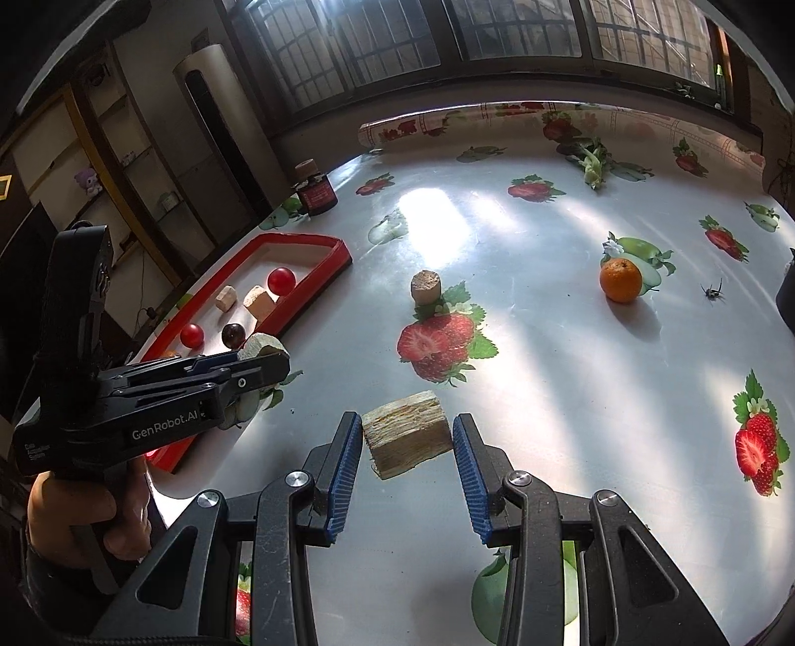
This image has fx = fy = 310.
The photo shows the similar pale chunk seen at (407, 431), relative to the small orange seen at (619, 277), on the left.
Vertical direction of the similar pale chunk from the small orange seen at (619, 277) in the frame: down
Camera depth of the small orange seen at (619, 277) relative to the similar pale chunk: farther.
